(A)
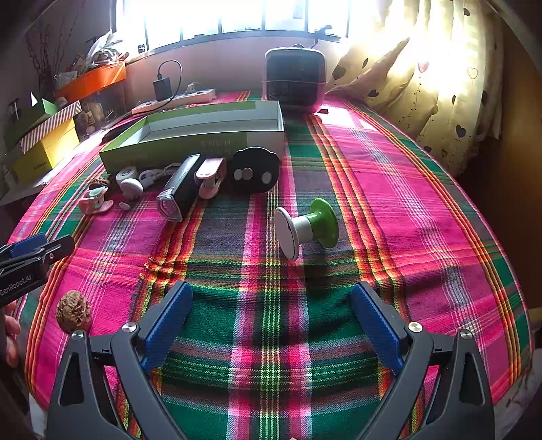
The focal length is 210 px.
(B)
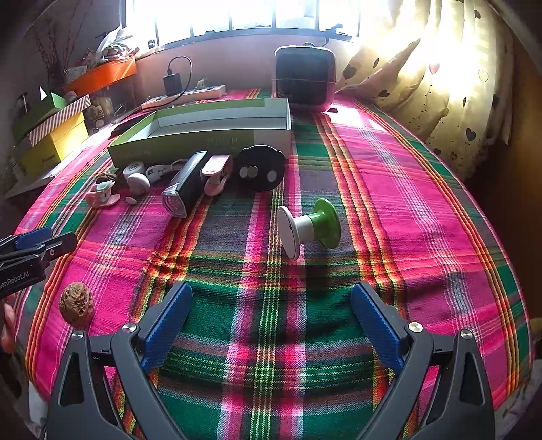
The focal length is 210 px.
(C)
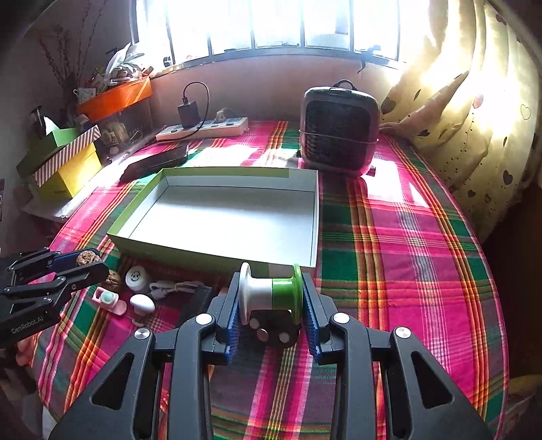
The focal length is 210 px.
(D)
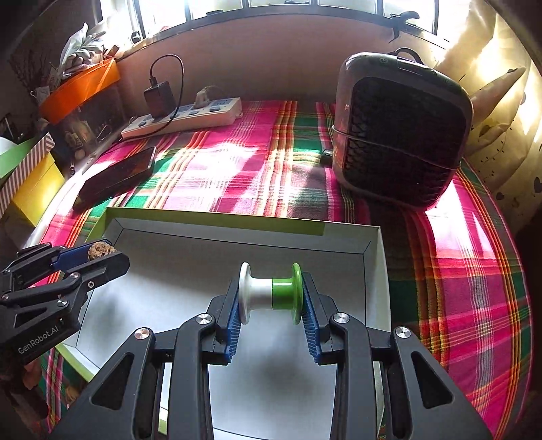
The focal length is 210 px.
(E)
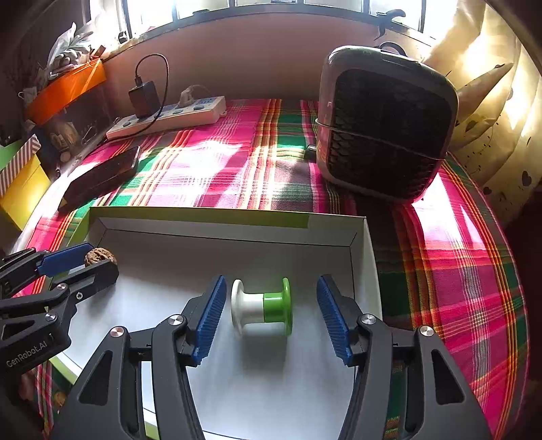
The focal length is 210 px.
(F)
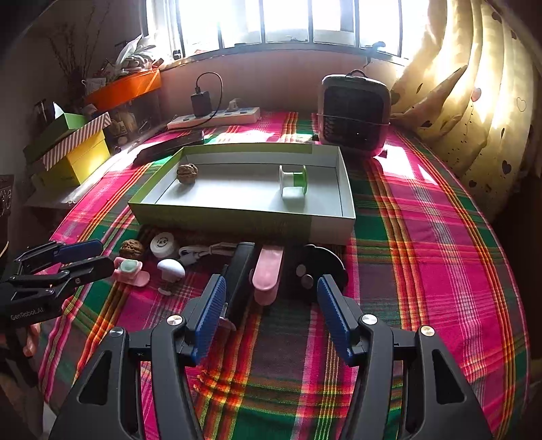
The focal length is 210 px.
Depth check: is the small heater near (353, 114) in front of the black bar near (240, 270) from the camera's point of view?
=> no
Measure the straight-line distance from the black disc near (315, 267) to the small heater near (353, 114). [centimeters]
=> Roughly 25.1 cm.
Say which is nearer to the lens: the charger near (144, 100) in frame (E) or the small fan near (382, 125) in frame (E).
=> The small fan sits closer.
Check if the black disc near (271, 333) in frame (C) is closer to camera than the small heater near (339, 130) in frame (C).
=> yes
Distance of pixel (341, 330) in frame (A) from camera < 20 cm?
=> yes
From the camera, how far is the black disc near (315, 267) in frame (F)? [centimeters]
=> The black disc near (315, 267) in frame (F) sits about 15.0 cm away.
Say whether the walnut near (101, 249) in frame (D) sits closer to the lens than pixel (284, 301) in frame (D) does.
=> no
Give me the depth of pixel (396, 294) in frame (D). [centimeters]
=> Approximately 13.0 cm.
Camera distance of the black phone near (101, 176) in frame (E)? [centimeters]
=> I'd say 22.1 cm.
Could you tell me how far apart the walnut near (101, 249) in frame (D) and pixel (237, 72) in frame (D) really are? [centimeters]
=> I'd say 43.2 cm.
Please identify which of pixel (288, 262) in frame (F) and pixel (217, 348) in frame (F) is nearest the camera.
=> Should be pixel (217, 348) in frame (F).
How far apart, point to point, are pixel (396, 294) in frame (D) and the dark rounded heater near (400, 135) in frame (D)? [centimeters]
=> Straight line: 11.8 cm.
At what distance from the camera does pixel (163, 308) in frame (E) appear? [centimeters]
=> It's roughly 12.7 cm from the lens.
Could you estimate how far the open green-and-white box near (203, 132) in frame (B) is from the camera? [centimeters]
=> Roughly 19.5 cm from the viewpoint.
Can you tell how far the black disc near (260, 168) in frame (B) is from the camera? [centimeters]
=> The camera is 17.3 cm from the black disc near (260, 168) in frame (B).
